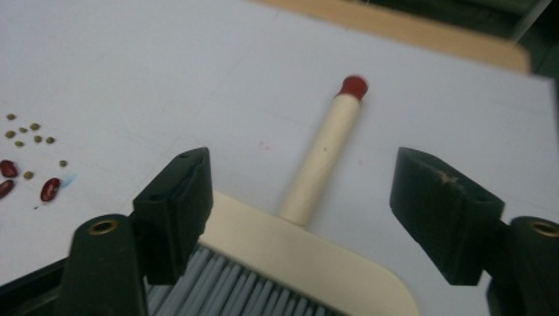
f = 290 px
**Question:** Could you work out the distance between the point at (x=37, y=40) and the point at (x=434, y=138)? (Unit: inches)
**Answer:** roughly 14.9 inches

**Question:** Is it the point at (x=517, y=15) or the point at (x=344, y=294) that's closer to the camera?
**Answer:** The point at (x=344, y=294) is nearer.

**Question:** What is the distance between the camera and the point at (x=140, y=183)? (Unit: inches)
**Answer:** Around 7.7 inches.

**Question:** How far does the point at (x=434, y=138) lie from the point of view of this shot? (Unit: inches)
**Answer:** About 9.2 inches from the camera.

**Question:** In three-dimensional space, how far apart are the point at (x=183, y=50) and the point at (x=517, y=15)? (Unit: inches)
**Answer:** ~64.3 inches

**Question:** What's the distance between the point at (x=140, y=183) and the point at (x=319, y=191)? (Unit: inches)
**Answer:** About 4.8 inches.

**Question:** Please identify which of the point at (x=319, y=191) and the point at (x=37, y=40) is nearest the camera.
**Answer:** The point at (x=319, y=191), by the look of it.

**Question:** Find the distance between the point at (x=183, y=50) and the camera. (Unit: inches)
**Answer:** The camera is 11.0 inches from the point at (x=183, y=50).

